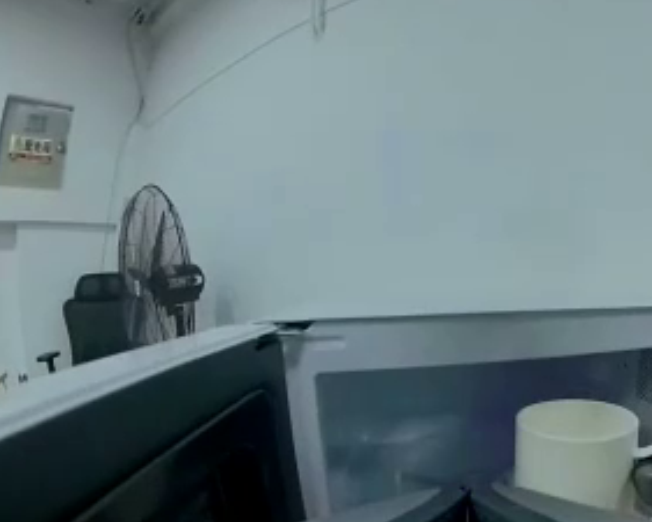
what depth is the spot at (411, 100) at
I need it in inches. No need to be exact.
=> 43in
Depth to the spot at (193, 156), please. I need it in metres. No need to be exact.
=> 1.95m
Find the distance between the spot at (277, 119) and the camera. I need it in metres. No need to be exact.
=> 1.51m
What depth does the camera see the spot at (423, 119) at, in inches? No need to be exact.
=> 41in
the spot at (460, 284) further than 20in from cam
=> yes
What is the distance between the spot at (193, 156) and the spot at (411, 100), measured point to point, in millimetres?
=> 1291mm
